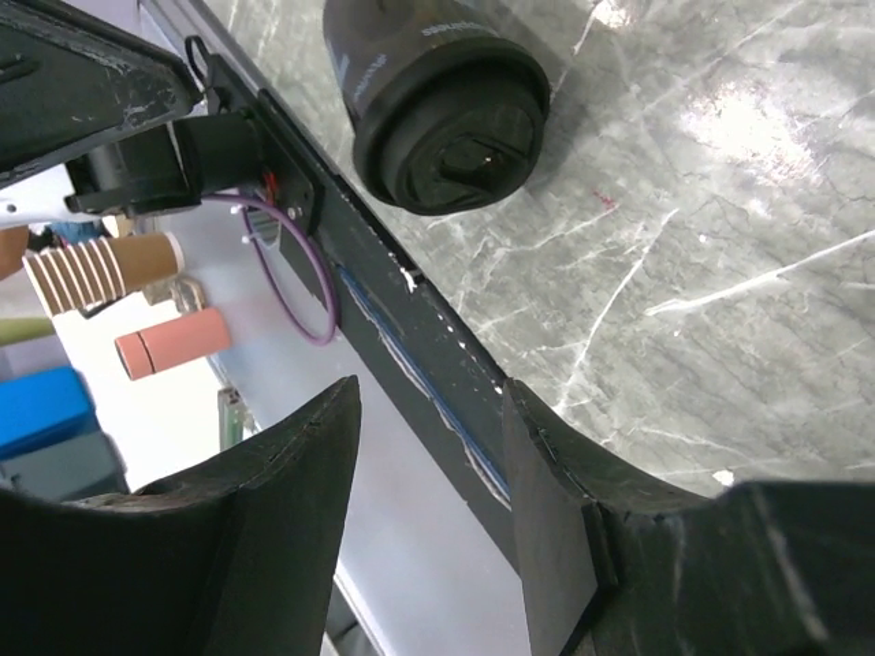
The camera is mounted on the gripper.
Measured across, the lid @ (462, 146) comes to 7.1 centimeters.
The z-distance from the camera to the lid @ (462, 146) is 21.9 centimeters.
